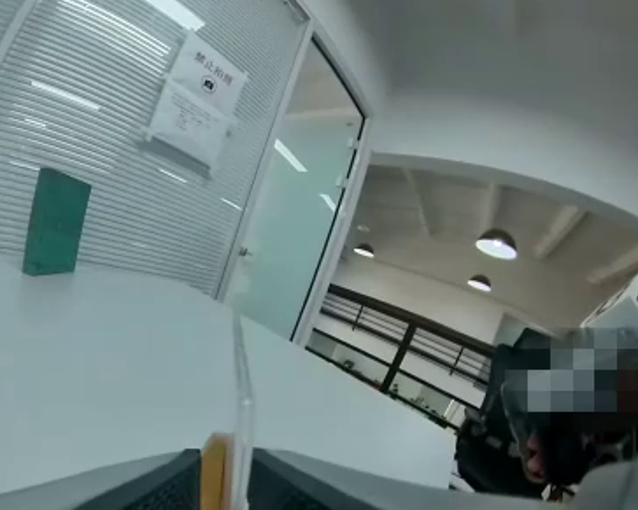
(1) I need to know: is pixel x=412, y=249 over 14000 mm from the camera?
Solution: Nope
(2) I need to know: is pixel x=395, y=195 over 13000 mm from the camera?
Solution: Nope
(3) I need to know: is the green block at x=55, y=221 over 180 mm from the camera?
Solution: Yep
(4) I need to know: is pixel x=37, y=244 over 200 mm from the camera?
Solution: Yep
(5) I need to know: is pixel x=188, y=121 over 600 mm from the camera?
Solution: Yep
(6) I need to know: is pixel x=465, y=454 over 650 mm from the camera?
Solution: Yep
